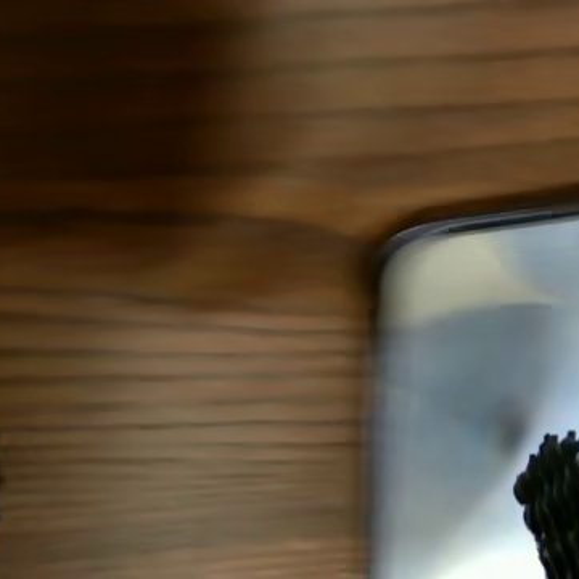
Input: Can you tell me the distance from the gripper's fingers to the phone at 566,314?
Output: 68 millimeters
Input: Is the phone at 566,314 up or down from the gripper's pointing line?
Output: up
